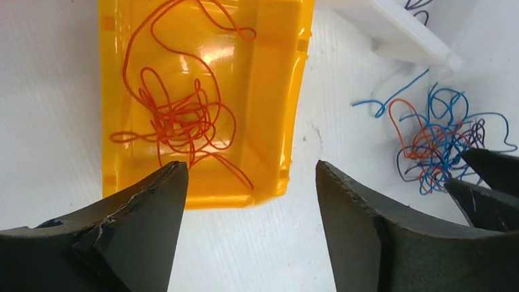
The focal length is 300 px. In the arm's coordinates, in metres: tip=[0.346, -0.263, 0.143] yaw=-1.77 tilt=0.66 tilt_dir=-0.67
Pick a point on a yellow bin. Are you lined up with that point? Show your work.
Yellow bin: pixel (204, 27)
Spot straight below the gripper: (208, 114)
Error right in the image: about 0.000 m
Error up in the image: about 0.070 m
Image right, in the arm's axes = (cos(yaw), sin(yaw)) = (cos(-1.77), sin(-1.77)) = (-0.198, -0.980)
Image up, in the arm's axes = (-sin(yaw), cos(yaw)) = (0.980, -0.198)
Move = error right * image right + error up * image up = 0.000 * (-0.198, -0.980) + 0.070 * (0.980, -0.198) = (0.069, -0.014) m
New position = tip + move = (0.346, -0.263) + (0.069, -0.014) = (0.415, -0.277) m
Length of the move = sqrt(0.069^2 + (-0.014)^2) = 0.070 m
Lined up (within 0.02 m)? 0.070 >= 0.02, so no
